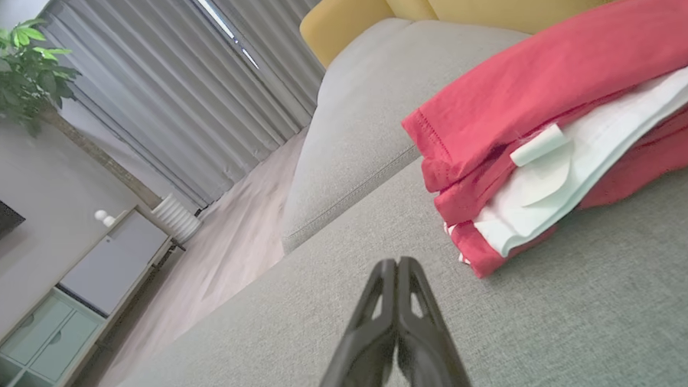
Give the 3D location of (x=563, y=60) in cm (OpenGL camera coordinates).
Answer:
(11.9, 7.3, -19.9)

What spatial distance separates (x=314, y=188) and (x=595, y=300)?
21.78 inches

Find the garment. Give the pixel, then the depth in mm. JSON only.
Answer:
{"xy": [637, 95], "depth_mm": 164}

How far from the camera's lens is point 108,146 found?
3731 mm

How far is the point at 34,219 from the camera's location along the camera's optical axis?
2.720 metres

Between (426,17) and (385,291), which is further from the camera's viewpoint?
(426,17)

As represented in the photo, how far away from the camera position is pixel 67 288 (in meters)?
2.205

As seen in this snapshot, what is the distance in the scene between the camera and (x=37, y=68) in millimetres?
2951

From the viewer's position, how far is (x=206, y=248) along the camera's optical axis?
2727 millimetres

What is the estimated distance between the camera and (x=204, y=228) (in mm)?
3372

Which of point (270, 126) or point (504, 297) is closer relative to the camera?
point (504, 297)

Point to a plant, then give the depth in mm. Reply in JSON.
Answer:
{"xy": [10, 73], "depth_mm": 2840}

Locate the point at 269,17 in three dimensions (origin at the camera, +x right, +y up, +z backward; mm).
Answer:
(-624, 1496, -3512)

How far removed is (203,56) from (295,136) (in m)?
1.023

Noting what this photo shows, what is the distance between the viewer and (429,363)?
65 millimetres

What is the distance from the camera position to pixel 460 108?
0.256 m

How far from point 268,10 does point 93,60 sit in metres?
1.604

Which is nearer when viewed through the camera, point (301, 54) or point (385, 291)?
point (385, 291)

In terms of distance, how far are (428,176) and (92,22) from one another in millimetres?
4224
